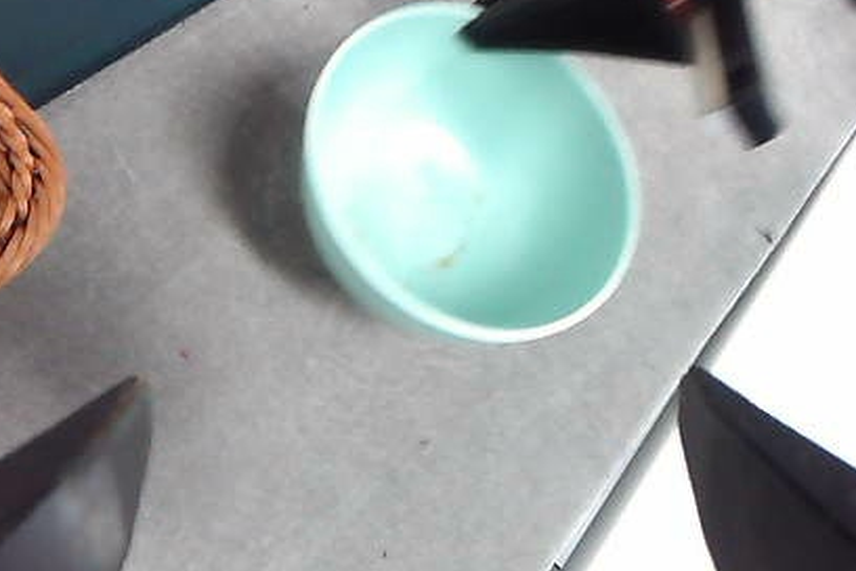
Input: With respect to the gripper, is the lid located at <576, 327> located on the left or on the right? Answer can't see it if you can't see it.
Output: can't see it
